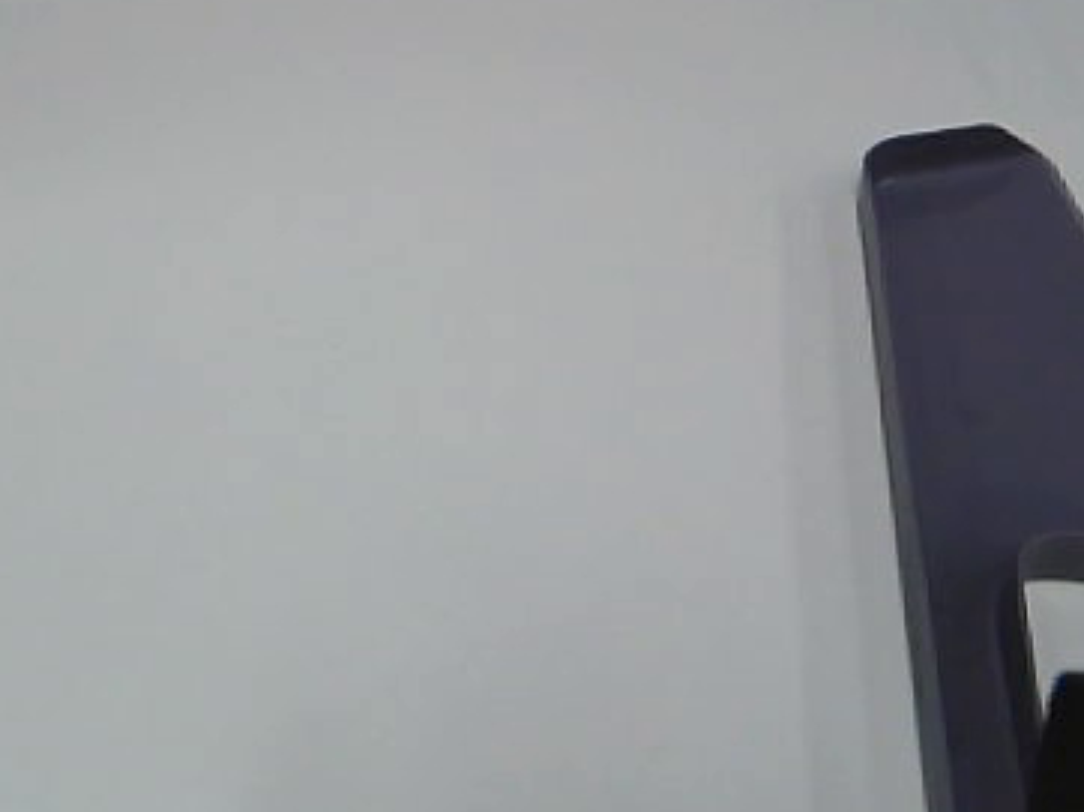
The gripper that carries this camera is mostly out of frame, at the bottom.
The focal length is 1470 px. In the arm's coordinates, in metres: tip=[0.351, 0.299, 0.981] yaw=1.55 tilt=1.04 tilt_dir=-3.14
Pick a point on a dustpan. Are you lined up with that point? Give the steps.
Dustpan: pixel (1025, 373)
Where the gripper would land, going straight down: below the image
Offset right in the image ≈ 0.192 m
Offset up in the image ≈ 0.261 m
Image right, in the arm's axes = (cos(yaw), sin(yaw)) = (cos(1.55), sin(1.55)) = (0.021, 1.000)
Image up, in the arm's axes = (-sin(yaw), cos(yaw)) = (-1.000, 0.021)
Move = offset right × image right + offset up × image up = 0.192 × (0.021, 1.000) + 0.261 × (-1.000, 0.021) = (-0.257, 0.197) m
Goal = tip + move = (0.351, 0.299) + (-0.257, 0.197) = (0.094, 0.496) m
Length of the move = √((-0.257)² + 0.197²) = 0.324 m
Lined up (within 0.02 m)? 0.324 ≥ 0.02, so no
